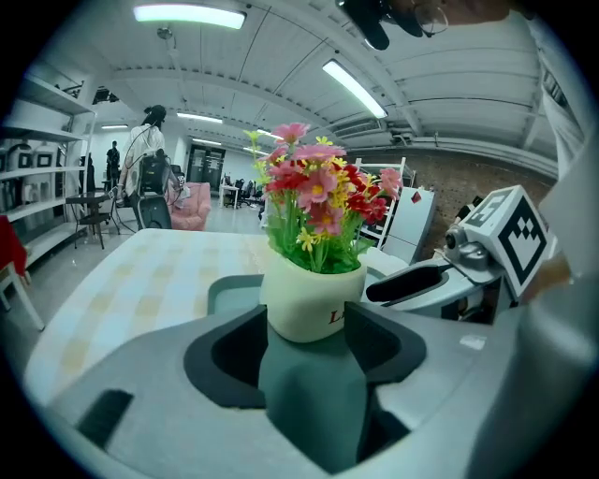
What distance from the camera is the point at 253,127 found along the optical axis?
3575mm

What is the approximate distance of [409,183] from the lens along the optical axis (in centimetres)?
222.5

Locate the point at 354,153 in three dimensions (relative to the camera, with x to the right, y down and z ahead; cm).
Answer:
(134.8, -220.0, 334.8)

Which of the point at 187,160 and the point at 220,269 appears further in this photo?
the point at 187,160

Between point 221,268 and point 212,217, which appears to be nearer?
point 221,268

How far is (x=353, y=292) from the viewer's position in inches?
4.71

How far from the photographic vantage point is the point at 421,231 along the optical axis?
5.571 ft

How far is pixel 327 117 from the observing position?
8.547ft

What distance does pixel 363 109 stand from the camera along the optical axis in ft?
6.56

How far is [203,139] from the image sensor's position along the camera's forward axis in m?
4.04

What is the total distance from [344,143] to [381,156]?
3.323 feet

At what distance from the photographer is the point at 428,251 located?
200.6 cm

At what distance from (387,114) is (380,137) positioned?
952 mm

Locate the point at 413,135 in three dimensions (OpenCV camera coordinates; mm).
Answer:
(1980, -1830, 1839)

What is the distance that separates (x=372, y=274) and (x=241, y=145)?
6.12 metres

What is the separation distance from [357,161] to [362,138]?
684 mm

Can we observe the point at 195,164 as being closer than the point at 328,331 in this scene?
No

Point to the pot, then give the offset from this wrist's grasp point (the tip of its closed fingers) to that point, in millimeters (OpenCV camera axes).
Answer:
(312, 304), offset (-1, 4, 2)
